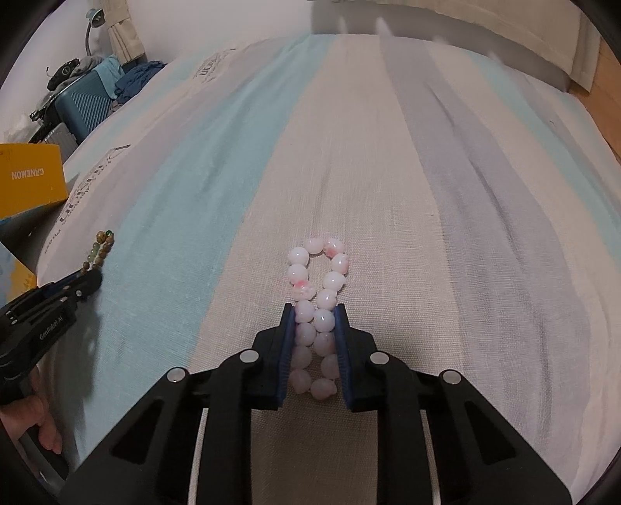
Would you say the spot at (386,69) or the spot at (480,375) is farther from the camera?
The spot at (386,69).

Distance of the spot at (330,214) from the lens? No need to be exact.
17 centimeters.

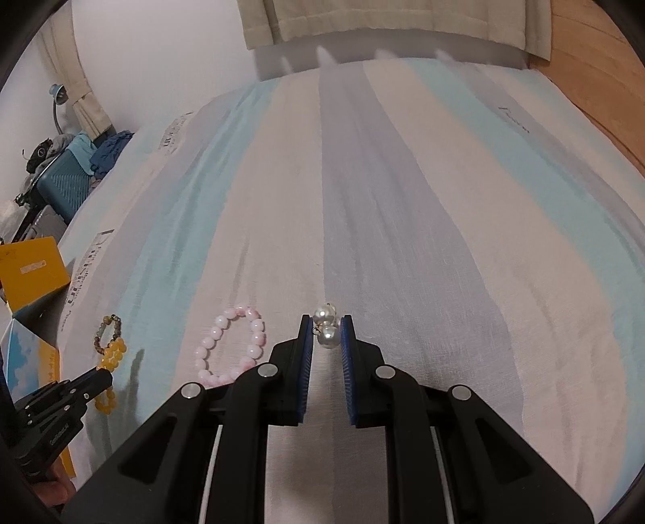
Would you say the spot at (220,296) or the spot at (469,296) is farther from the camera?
The spot at (220,296).

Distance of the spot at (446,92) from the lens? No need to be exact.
49 centimeters.

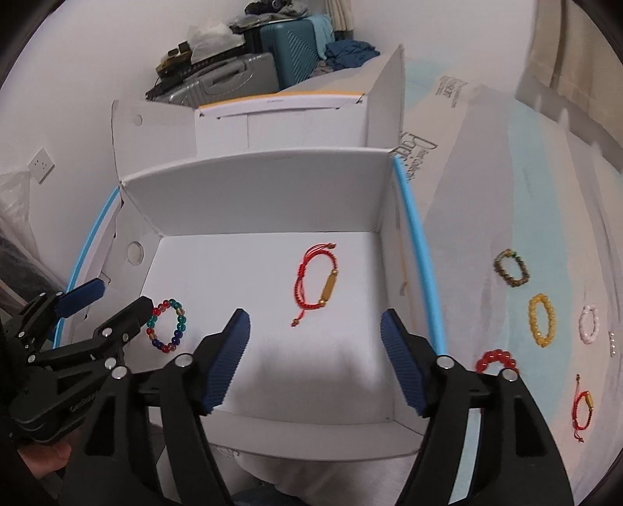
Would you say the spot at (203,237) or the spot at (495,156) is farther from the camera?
The spot at (495,156).

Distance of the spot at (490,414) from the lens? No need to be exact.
5 centimeters.

